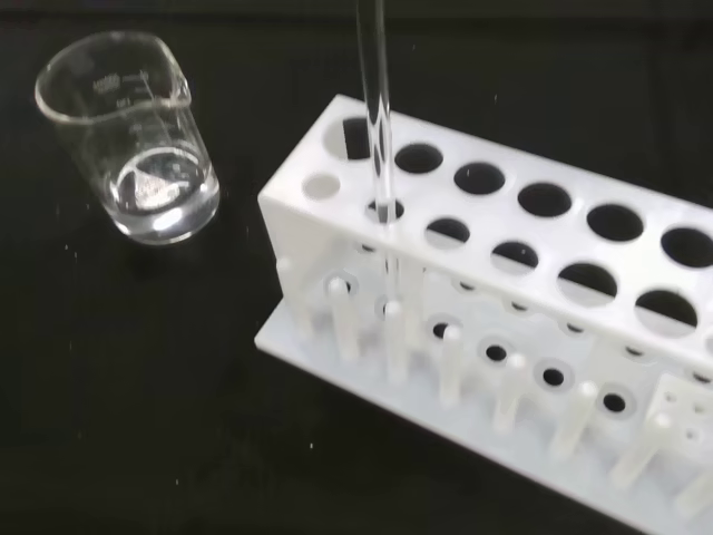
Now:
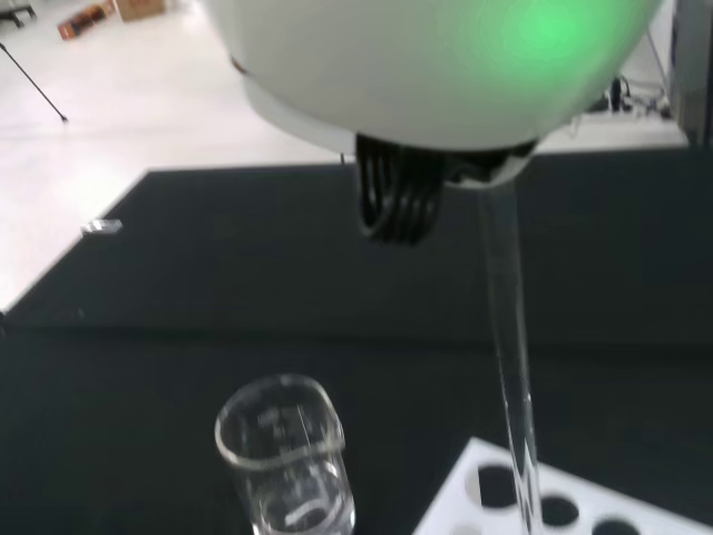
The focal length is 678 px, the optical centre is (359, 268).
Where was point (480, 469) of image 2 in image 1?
[345, 123]
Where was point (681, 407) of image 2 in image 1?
[567, 79]
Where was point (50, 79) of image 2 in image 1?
out of view
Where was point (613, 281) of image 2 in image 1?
out of view
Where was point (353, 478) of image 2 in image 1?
[219, 160]
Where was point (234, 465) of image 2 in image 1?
[60, 123]
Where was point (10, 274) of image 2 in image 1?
out of view
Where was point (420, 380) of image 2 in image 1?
[295, 60]
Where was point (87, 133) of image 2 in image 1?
out of view
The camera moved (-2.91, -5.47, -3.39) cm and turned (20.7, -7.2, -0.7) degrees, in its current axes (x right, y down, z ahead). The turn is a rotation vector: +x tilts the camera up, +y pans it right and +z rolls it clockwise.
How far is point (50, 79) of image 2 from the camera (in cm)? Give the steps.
Same point in image 1: out of view, so can't triangulate
Estimated depth ≈ 398.3 cm
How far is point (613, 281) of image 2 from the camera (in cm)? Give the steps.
Same point in image 1: out of view, so can't triangulate
Estimated depth ≈ 59.3 cm
